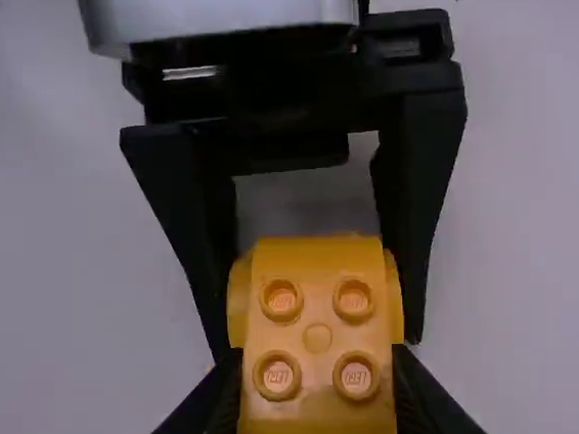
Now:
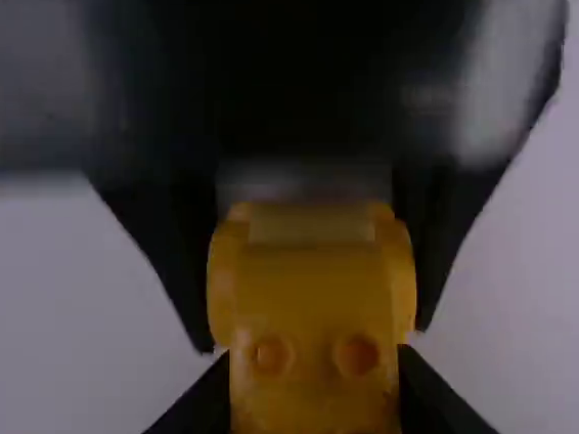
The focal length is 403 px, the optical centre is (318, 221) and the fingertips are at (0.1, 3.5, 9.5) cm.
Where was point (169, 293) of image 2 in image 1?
[195, 300]
